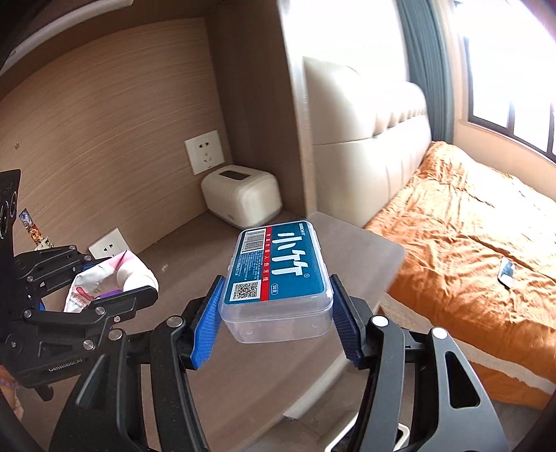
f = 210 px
Q1. How far does point (279,295) lie from the point of view of this shot in cm?
A1. The distance from the camera to point (279,295) is 9.4 centimeters.

Q2. How far apart are point (360,132) and the side panel @ (257,104) in real space, point to point in cm?
A2. The actual distance between point (360,132) and the side panel @ (257,104) is close to 36.3 centimeters.

Q3. Going by depth from the camera, is point (107,263) the nearer one relative to the desk @ (195,250)? Reply YES or NO.
A3. YES

Q4. So how far is point (154,94) from the desk @ (195,250) in cm?
A4. The vector from point (154,94) to the desk @ (195,250) has a length of 33.5 centimeters.

Q5. hey which is further back, the side panel @ (257,104) or point (360,132)
A5. Checking the side panel @ (257,104) against point (360,132), the farther from the camera turns out to be point (360,132).

Q6. What's the z-distance of the tissue box @ (242,202) from the camera in cm?
A6. From the viewpoint of this photo, the tissue box @ (242,202) is 37.7 centimeters away.

